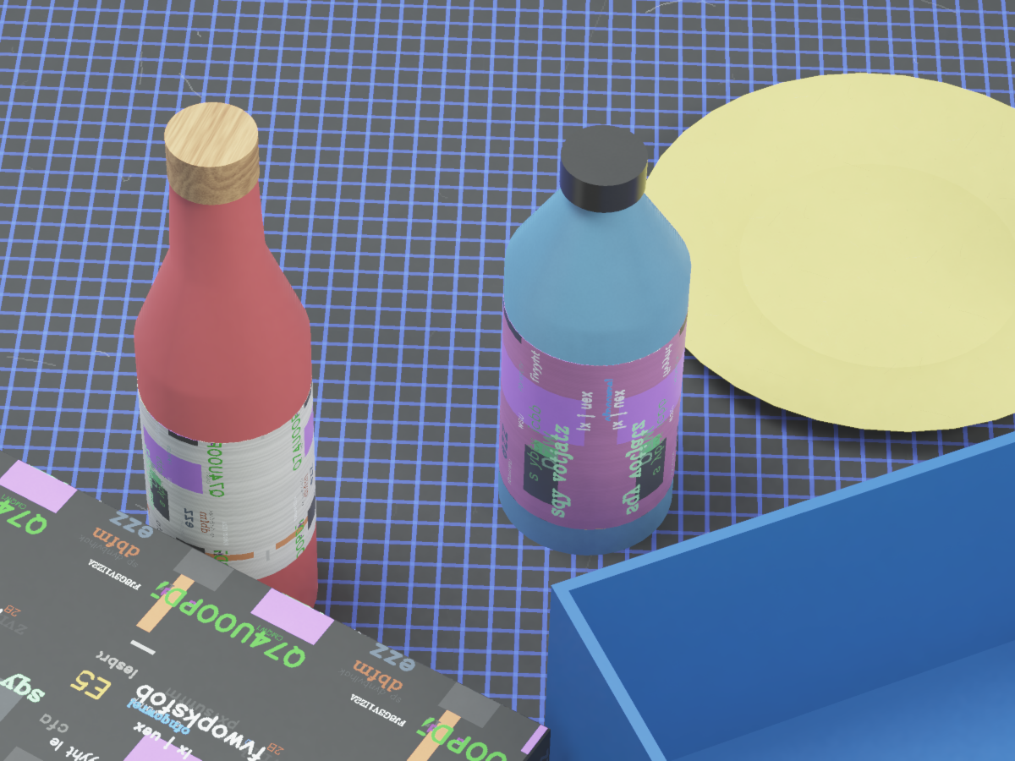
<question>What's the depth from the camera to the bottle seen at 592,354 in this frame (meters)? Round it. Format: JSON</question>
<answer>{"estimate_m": 1.2}</answer>
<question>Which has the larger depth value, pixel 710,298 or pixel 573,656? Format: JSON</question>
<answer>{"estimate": "pixel 710,298"}</answer>
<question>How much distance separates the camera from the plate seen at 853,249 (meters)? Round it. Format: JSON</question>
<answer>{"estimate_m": 1.4}</answer>
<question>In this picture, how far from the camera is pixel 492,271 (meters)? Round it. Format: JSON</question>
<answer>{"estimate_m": 1.4}</answer>
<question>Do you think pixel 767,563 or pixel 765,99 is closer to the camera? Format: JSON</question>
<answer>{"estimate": "pixel 767,563"}</answer>
